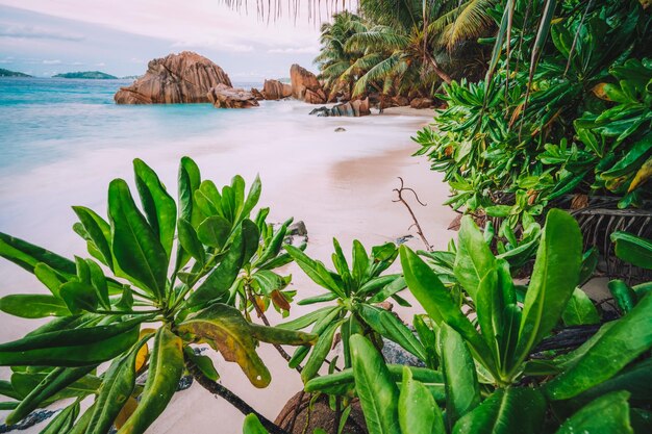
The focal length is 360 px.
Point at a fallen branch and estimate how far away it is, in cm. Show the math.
Location: (410, 211)
Edge pixels: (399, 176), (429, 251)
Size in pixels = √((429 - 399)² + (251 - 176)²) = 81 px
Physical size ≈ 40.0 cm
Depth = focal length × physical size / size in pixels = 360 × 40.0 / 81 = 177.8 cm
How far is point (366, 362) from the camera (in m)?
1.077
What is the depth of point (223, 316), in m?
1.165
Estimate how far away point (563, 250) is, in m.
1.040
